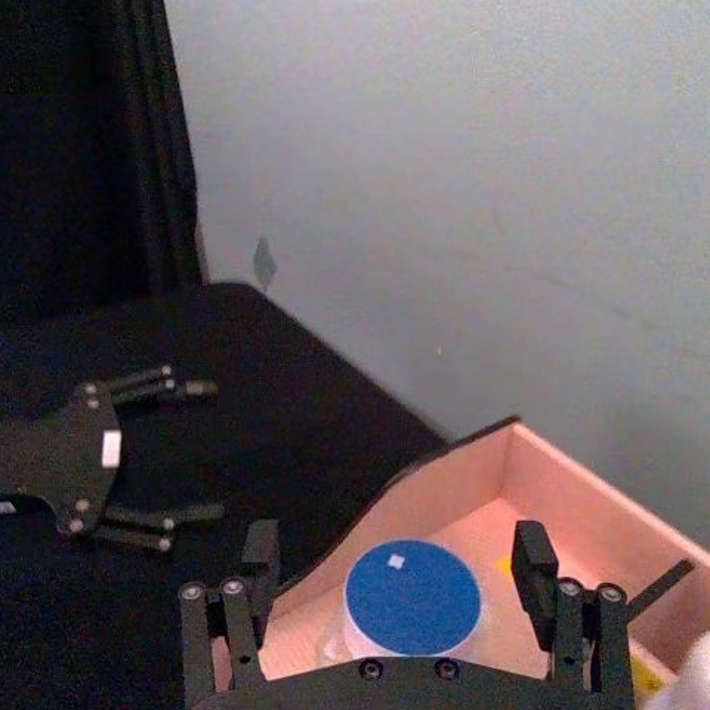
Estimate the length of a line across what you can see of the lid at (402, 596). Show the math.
True size ~ 5.1 cm
Endpoints: (346, 596), (481, 596)
Size in the image = 481 - 346 = 135 px
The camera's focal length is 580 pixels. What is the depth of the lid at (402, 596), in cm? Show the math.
Distance = focal length * true size / size in the image = 580 * 5.1 / 135 = 21.9 cm
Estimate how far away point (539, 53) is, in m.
0.341
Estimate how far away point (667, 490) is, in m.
0.358
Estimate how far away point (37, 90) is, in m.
0.718
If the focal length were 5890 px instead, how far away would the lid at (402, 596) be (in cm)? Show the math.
Distance = focal length * true size / size in the image = 5890 * 5.1 / 135 = 222.5 cm
